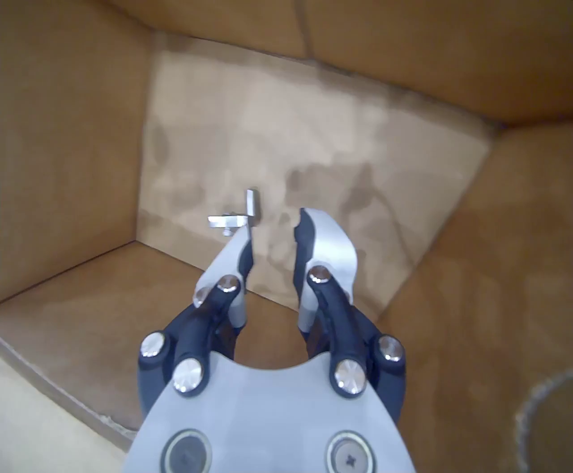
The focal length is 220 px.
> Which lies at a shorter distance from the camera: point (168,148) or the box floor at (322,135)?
The box floor at (322,135).
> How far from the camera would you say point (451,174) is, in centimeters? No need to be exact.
16 cm.
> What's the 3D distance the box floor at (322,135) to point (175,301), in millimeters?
198 mm.
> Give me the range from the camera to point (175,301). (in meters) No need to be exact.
0.20 m.
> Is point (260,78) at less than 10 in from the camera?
Yep.
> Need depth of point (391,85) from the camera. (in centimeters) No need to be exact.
15 cm.
